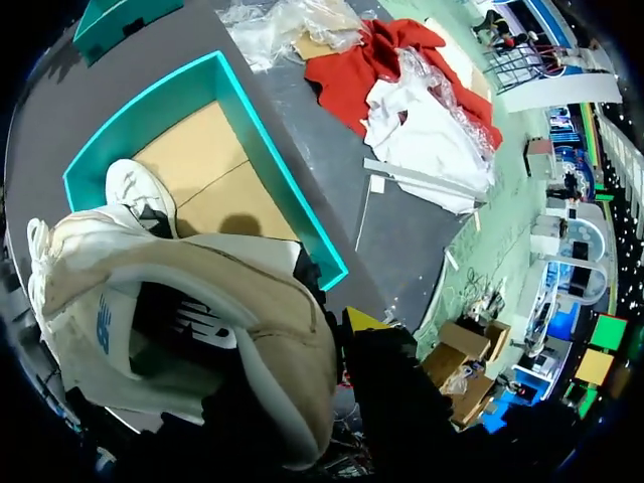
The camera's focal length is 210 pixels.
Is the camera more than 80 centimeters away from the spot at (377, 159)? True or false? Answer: true
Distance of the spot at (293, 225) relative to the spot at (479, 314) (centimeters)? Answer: 293.6 centimeters
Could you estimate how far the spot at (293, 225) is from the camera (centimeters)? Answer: 36.0 centimeters
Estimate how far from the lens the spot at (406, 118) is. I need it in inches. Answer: 52.2 inches
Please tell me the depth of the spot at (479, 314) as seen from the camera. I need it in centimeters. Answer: 211.0 centimeters
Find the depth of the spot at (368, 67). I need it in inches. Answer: 47.7 inches
